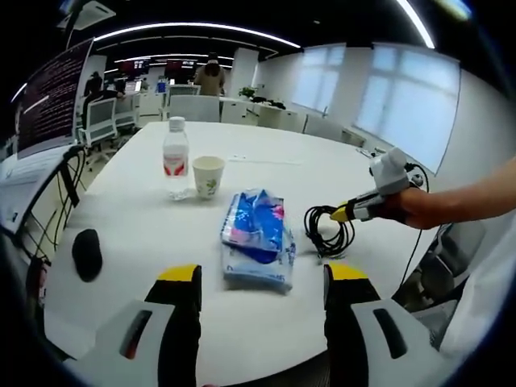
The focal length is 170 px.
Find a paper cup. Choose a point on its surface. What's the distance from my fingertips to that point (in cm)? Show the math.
Where the fingertips would meet: pixel (260, 257), depth ≈ 12.4 cm
Paper cup: pixel (209, 175), depth ≈ 33.1 cm
Ahead = object depth − fingertip depth = 33.1 − 12.4 = 20.7 cm
Right of the fingertips ≈ -10.7 cm
Down from the fingertips ≈ -8.4 cm
Total distance = √(ahead² + right² + down²) = √(20.7² + (-10.7)² + (-8.4)²) = 24.8 cm
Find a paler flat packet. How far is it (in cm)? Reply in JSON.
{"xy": [256, 270], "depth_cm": 23.4}
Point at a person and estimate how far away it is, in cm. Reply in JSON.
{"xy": [211, 77], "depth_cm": 209.3}
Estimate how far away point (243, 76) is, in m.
4.98
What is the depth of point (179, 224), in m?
0.29
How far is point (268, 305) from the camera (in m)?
0.20
